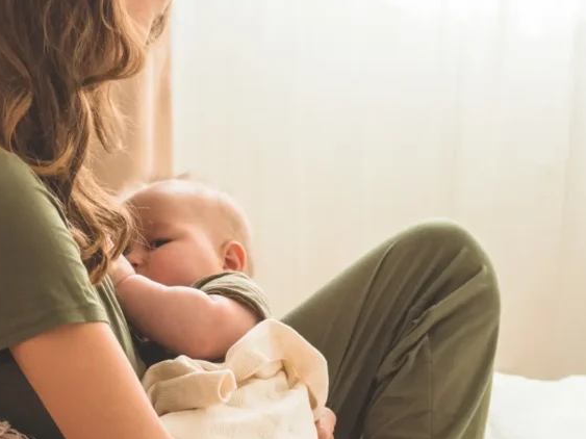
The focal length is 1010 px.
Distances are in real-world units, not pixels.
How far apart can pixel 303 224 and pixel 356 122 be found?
25 cm

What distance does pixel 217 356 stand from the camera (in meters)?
1.19

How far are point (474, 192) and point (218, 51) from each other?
0.64 metres

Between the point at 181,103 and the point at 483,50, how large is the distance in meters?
0.65

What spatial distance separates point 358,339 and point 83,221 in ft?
1.37

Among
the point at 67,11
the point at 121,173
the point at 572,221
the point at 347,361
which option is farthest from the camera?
the point at 572,221

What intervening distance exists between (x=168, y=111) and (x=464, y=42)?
0.65 metres

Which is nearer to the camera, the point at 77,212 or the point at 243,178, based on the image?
the point at 77,212

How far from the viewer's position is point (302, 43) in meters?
2.14

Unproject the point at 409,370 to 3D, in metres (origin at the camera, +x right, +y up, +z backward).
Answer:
(0.14, -0.18, -1.20)

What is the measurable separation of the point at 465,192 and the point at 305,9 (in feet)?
1.75

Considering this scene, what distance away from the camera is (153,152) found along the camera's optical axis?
6.48 ft

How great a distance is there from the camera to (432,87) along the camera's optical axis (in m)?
2.19

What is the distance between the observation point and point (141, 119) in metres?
1.87

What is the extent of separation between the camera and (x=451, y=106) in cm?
219

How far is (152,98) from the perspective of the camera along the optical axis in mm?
1928

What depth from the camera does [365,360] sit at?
4.15 feet

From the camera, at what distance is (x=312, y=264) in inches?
87.9

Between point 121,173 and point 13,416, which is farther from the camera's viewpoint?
point 121,173

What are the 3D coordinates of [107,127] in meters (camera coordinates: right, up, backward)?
(-0.20, 0.10, -1.11)

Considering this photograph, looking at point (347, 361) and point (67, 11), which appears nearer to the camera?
point (67, 11)

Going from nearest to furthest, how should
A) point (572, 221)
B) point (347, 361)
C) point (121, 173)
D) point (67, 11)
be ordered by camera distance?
point (67, 11), point (347, 361), point (121, 173), point (572, 221)

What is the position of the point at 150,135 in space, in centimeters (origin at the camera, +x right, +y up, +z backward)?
(-27, 16, -191)
